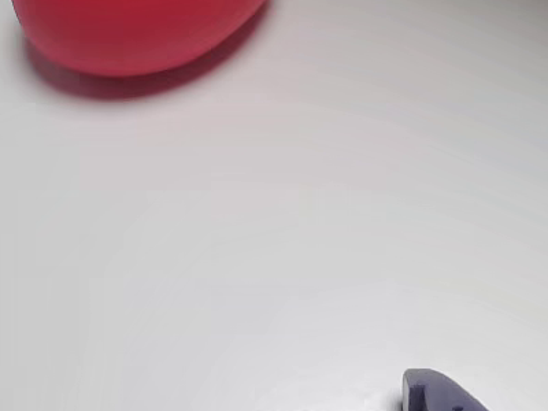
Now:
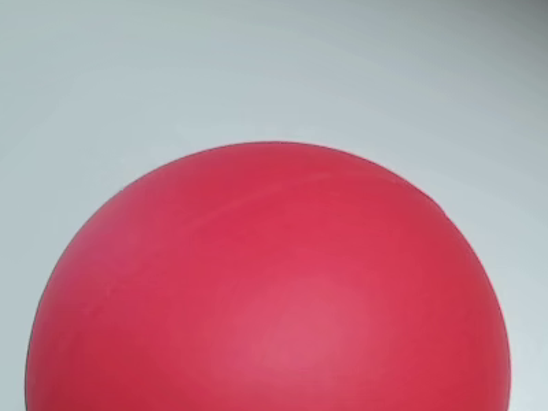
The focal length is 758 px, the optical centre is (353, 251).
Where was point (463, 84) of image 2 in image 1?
[359, 13]
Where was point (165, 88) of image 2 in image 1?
hidden
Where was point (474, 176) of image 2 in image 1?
[370, 97]
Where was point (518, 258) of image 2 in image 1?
[421, 176]
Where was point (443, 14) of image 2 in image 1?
out of view
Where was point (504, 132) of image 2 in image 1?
[404, 54]
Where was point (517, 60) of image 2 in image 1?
out of view
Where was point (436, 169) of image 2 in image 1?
[327, 93]
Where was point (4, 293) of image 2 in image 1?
out of view
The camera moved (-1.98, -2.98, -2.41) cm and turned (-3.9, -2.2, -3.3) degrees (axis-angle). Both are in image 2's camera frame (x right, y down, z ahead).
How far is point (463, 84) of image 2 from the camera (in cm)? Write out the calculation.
Same point in image 1: (359, 13)
Lens distortion: too large to triangulate
Depth ≈ 22.3 cm
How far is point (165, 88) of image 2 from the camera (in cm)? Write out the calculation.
Same point in image 1: hidden, so can't triangulate
Depth ≈ 22.5 cm
